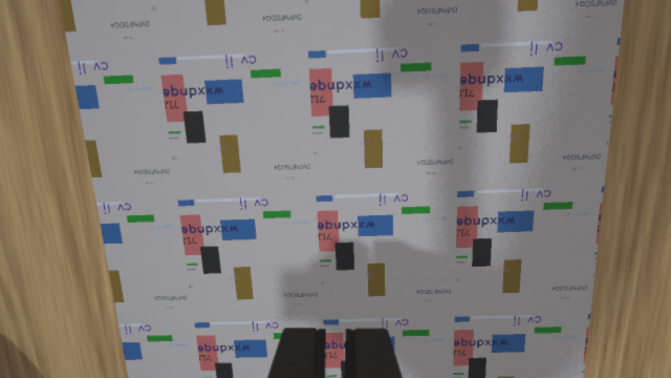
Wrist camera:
Prompt: What is the true 3D distance from point (486, 131) to point (483, 14)?
Options: 3.7 inches | 1.8 inches | 2.5 inches
Response: 1.8 inches

Prompt: Estimate the real-world distance between point (187, 268) and point (215, 44).
Options: 5.6 inches | 3.8 inches
Response: 3.8 inches

Prompt: Length of the straight line joining point (274, 2) and point (163, 205)?
Options: 3.7 inches | 1.5 inches | 2.4 inches | 5.8 inches
Response: 3.7 inches

